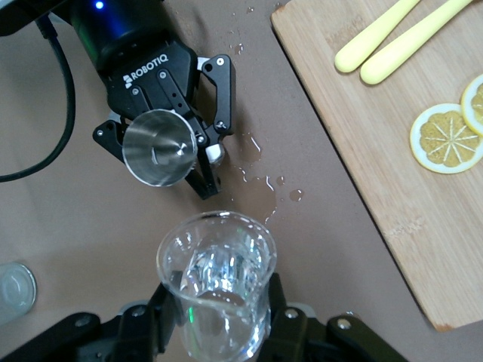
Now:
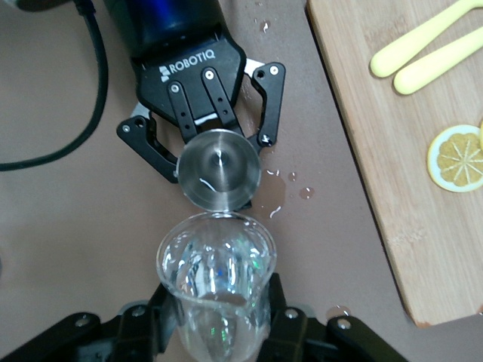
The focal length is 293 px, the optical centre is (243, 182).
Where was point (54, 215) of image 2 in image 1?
[77, 239]
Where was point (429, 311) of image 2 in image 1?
[447, 311]
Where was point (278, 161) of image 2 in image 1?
[266, 168]
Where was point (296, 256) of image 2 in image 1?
[295, 261]
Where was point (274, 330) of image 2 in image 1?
on the gripper
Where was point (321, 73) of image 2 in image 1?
[295, 80]
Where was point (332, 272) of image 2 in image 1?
[334, 275]
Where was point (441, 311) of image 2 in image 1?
[462, 309]
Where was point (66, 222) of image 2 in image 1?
[86, 245]
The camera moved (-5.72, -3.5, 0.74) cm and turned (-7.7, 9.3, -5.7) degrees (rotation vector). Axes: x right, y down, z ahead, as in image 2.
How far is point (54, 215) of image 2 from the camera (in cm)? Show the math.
Match in image 1: (77, 239)
Lens distortion: small
Corrected for the turn = (77, 239) rotated by (7.7, -9.3, 5.7) degrees = (7, 182)
Shift in x = 7 - 54 = -47 px
Pixels from centre = 7 - 243 = -236 px
Depth = (focal length * move right - pixels from centre * move ahead) / shift = (293 * (-5.72) - (-236) * 0.74) / (-47) = (-1675.96 - (-174.64)) / (-47) = -1501.32 / (-47) = 31.9 cm
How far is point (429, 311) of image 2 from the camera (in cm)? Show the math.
Match in image 1: (447, 311)
Lens distortion: small
Corrected for the turn = (447, 311) rotated by (7.7, -9.3, 5.7) degrees = (366, 272)
Shift in x = 366 - 429 = -63 px
Pixels from centre = 366 - 243 = 123 px
Depth = (focal length * move right - pixels from centre * move ahead) / shift = (293 * (-5.72) - 123 * 0.74) / (-63) = (-1675.96 - 91.02) / (-63) = -1766.98 / (-63) = 28.0 cm
